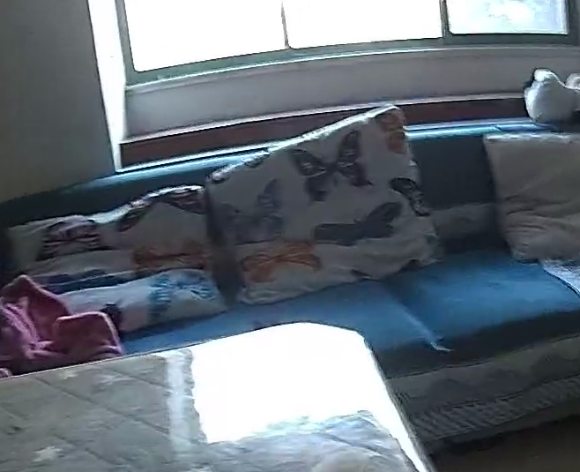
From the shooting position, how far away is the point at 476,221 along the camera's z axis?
2.033 m

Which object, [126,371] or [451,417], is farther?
[451,417]

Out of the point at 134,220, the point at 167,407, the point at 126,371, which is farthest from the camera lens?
the point at 134,220

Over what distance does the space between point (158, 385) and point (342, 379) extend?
0.553 feet

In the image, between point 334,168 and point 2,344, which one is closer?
point 2,344

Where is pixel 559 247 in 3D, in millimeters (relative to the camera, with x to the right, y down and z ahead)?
(800, 12, 1848)

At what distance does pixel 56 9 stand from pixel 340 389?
1.868 m

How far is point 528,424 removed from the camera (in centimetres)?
145.8

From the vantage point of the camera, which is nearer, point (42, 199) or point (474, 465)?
point (474, 465)

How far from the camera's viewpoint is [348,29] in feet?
9.228

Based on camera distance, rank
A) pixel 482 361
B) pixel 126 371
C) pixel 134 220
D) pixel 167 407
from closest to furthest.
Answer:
pixel 167 407 < pixel 126 371 < pixel 482 361 < pixel 134 220

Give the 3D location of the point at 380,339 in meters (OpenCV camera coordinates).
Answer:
(0.202, 0.229, 1.442)

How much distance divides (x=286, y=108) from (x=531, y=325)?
156.1 cm

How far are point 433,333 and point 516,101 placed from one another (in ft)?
4.785

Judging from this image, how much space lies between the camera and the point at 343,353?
1.924ft

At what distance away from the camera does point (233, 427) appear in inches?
18.93

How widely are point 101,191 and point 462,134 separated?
44.97 inches

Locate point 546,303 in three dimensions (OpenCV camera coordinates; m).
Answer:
(0.620, 0.147, 1.497)

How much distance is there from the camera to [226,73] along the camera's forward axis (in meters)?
2.647

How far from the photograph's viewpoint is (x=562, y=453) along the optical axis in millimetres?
1426

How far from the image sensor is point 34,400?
0.578 m

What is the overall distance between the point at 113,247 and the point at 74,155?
16.05 inches

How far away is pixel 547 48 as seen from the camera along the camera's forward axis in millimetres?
2776
